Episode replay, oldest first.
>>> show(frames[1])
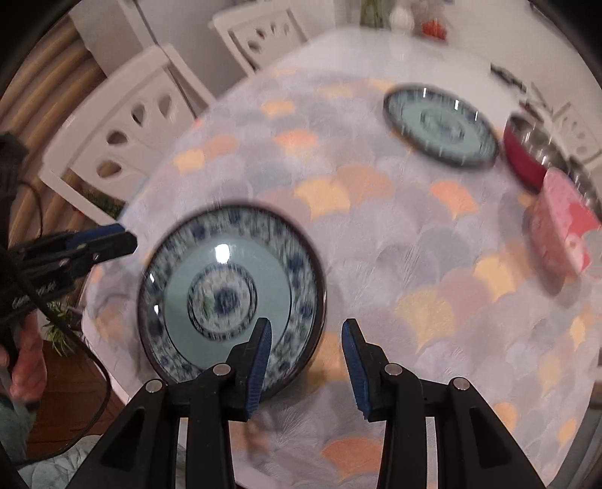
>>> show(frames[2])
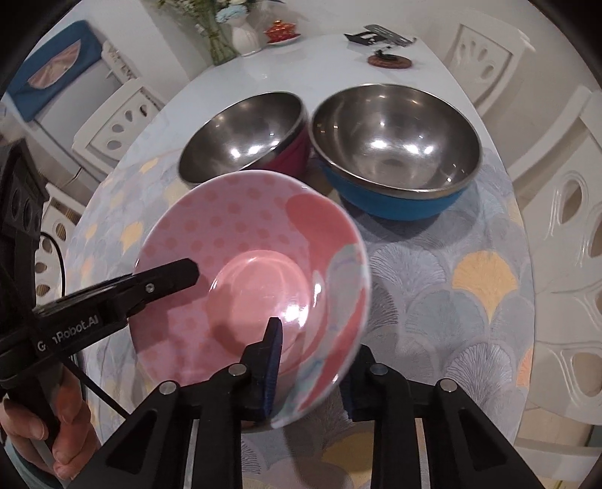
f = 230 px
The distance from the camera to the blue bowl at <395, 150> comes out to 15.9cm.
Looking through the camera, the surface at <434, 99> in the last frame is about 12.2cm away.
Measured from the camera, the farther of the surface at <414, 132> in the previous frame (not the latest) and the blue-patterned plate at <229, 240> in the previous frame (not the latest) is the surface at <414, 132> in the previous frame (not the latest).
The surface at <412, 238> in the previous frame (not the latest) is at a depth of 18.9cm.
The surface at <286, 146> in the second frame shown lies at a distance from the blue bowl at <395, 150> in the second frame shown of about 9.0cm.
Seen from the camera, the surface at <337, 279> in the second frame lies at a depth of 11.8cm.
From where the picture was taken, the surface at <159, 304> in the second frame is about 12.8cm away.
